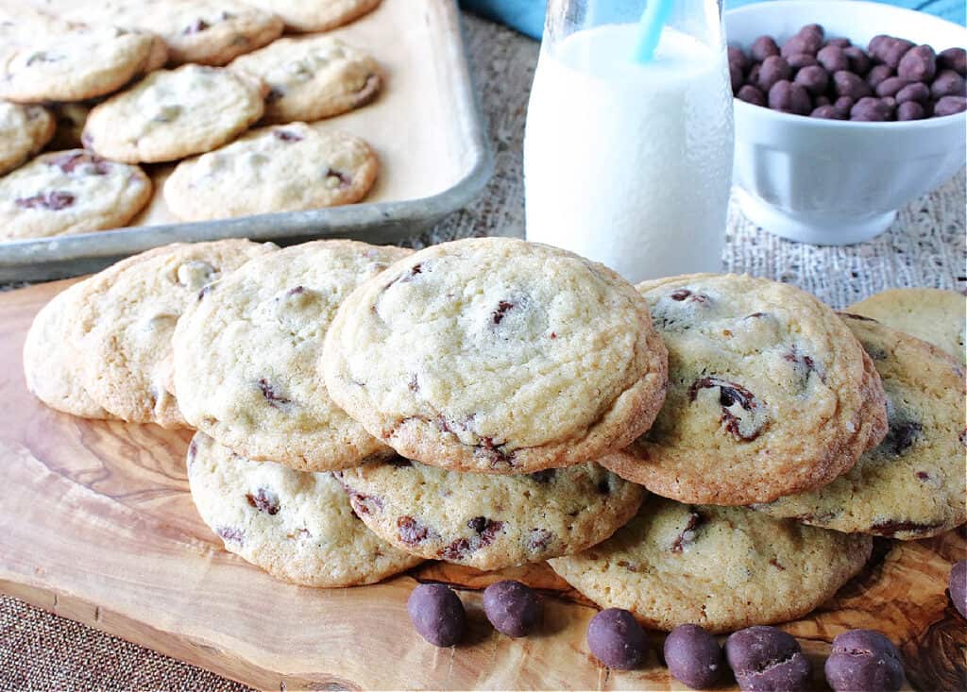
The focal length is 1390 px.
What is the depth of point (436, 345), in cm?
26.9
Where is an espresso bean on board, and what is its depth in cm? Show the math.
Position in the image: (437, 614)
Edges: (417, 586), (457, 643)
Apparent size = √((457 − 417)² + (643 − 586)²) = 70 px
Physical size ≈ 1.4 cm
Depth = focal length × physical size ÷ apparent size = 1390 × 1.4 ÷ 70 = 27.8 cm
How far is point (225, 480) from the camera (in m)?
0.311
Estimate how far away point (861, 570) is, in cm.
29.7
